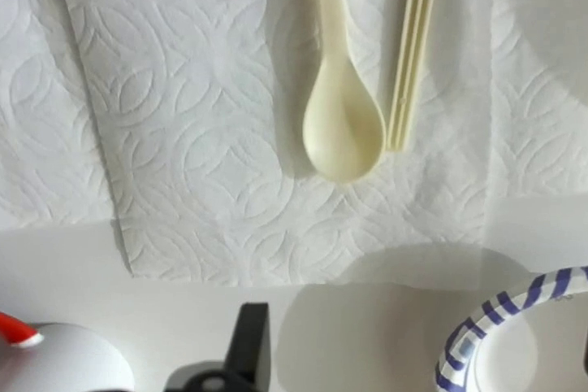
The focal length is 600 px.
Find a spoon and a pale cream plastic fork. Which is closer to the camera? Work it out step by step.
Spoon: pixel (343, 123), depth: about 26.4 cm
Pale cream plastic fork: pixel (415, 2), depth: about 23.9 cm
Compare the depths: 23.9 < 26.4
Closer to the camera: pale cream plastic fork
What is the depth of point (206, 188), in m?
0.289
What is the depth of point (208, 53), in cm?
25.8
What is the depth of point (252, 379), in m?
0.126
